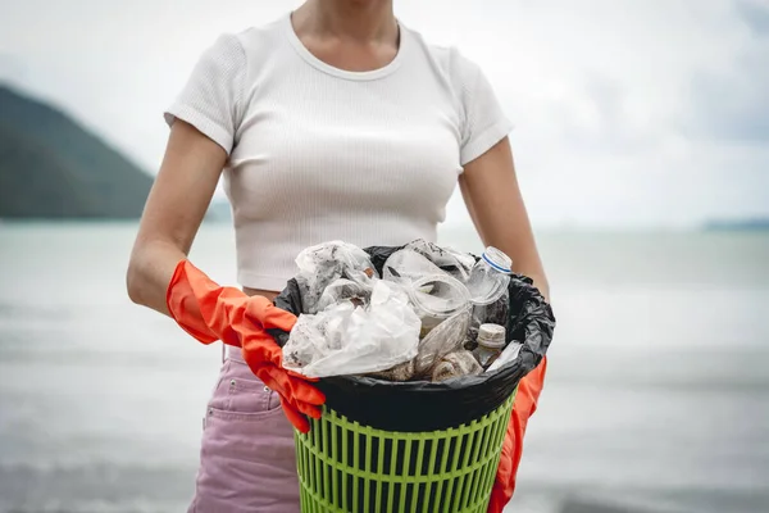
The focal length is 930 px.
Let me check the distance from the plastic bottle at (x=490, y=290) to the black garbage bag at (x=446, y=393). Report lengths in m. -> about 0.214 metres
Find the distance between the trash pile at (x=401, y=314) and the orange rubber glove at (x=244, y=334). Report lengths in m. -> about 0.188 metres
